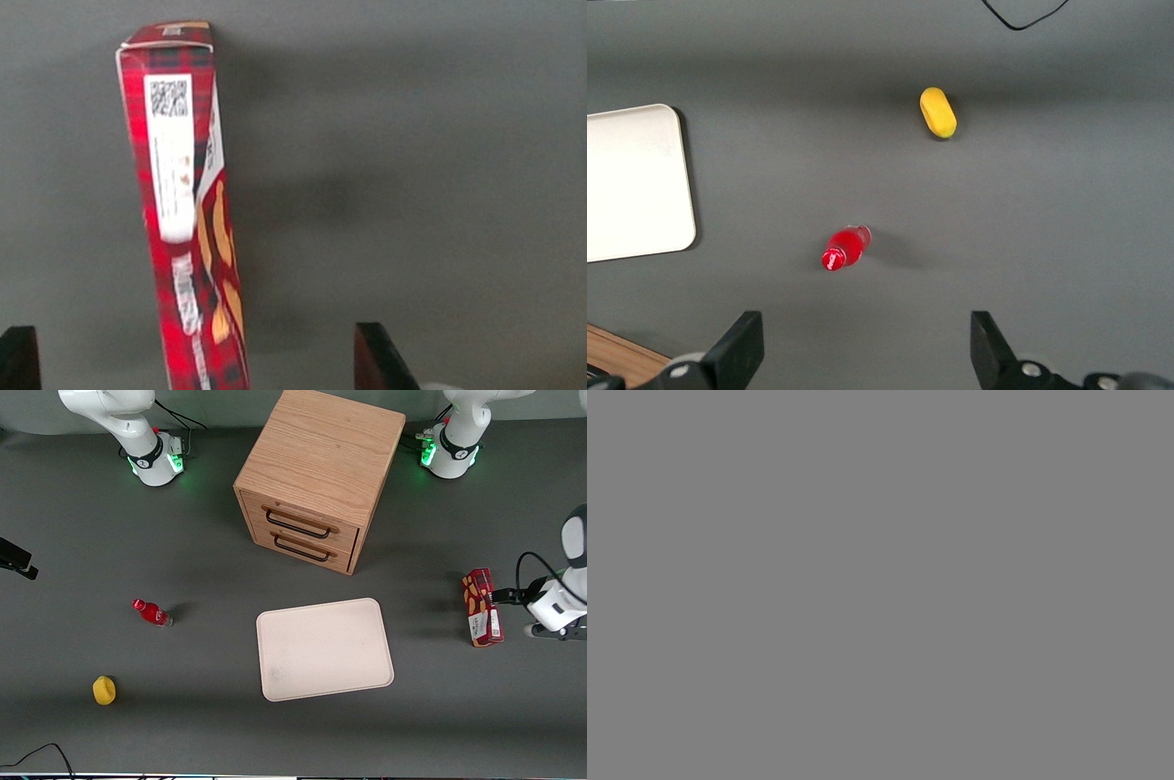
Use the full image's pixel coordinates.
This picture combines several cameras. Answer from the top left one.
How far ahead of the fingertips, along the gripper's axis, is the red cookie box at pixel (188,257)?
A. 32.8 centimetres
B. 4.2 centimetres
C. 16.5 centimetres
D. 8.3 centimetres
D
